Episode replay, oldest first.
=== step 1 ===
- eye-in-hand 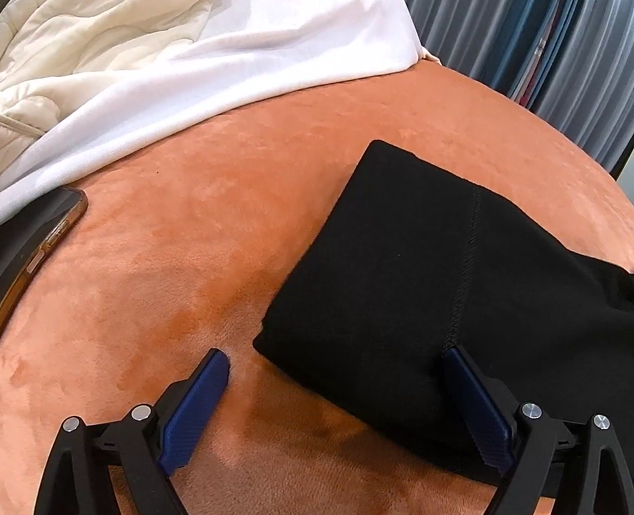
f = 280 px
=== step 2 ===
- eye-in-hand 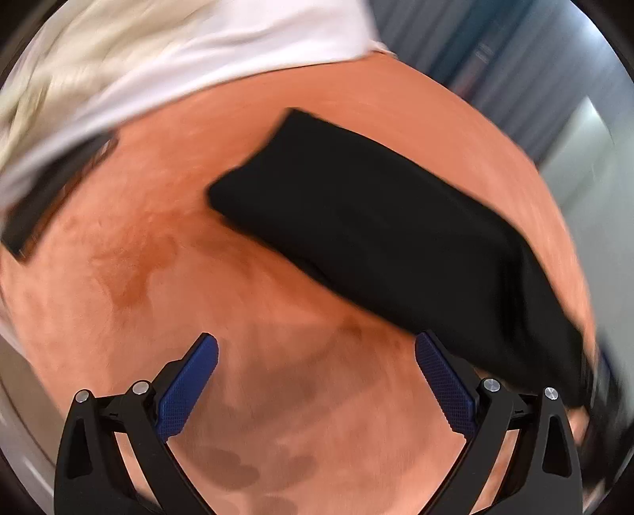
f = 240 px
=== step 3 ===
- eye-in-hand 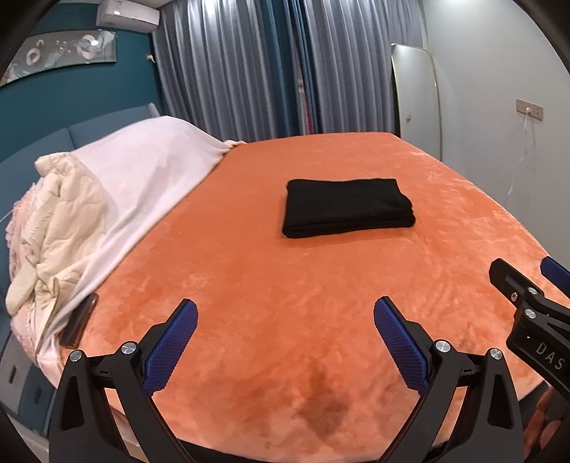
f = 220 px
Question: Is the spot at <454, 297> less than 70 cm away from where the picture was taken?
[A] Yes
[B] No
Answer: A

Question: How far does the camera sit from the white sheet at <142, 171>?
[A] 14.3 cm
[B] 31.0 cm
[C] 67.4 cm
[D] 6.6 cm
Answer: C

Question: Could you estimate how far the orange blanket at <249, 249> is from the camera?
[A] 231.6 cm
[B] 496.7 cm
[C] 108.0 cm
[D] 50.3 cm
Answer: D

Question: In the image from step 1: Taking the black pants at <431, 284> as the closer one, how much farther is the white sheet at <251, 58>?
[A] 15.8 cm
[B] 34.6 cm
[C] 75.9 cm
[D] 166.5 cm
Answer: A

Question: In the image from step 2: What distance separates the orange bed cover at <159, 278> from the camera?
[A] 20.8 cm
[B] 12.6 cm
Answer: B

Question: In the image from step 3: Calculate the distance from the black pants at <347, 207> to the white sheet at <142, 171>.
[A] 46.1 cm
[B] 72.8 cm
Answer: B

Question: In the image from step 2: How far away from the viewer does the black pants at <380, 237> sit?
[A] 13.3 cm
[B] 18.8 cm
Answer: B

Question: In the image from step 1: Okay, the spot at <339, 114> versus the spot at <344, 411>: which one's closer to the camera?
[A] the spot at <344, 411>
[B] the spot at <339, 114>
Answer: A

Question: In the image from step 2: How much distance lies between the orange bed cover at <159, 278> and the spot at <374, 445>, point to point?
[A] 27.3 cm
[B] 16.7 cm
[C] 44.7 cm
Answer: B

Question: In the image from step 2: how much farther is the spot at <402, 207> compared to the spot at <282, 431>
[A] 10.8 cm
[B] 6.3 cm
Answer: A

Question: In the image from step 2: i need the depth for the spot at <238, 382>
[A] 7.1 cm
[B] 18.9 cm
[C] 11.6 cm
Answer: C

